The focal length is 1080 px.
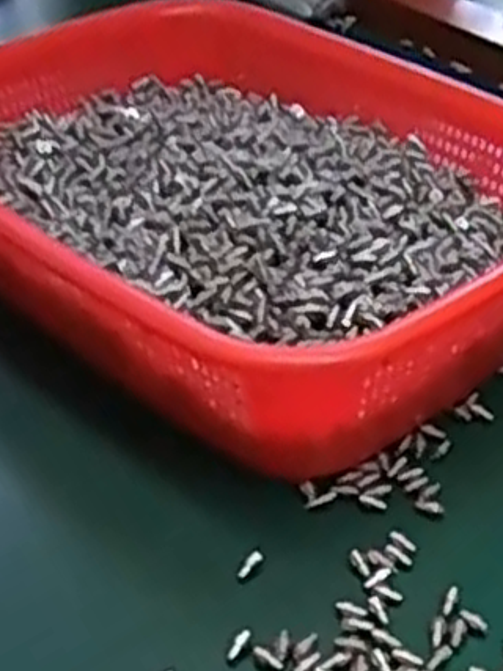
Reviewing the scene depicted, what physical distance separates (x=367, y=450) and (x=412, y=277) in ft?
0.224

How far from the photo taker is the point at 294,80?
58.6 centimetres

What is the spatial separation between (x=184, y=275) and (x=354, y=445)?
9.3 cm

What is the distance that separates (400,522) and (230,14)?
1.007 ft

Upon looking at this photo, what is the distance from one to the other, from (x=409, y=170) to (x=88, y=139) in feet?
0.484

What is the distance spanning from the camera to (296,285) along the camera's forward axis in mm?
399

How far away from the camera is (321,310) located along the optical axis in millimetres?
387

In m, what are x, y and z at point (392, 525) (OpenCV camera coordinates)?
(0.048, 0.064, 0.360)

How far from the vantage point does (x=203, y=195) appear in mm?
438

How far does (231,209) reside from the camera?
430 millimetres

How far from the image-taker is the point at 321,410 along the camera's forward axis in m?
0.347

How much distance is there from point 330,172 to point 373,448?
132 millimetres

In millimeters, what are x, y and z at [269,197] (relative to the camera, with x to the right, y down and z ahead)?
(8, -55, 433)

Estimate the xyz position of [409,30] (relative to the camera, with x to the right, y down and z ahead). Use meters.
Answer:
(0.102, -0.195, 0.694)

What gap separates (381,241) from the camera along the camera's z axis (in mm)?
417

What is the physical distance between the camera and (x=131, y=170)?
481mm

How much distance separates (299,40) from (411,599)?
337 mm

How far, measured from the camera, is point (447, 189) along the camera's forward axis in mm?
467
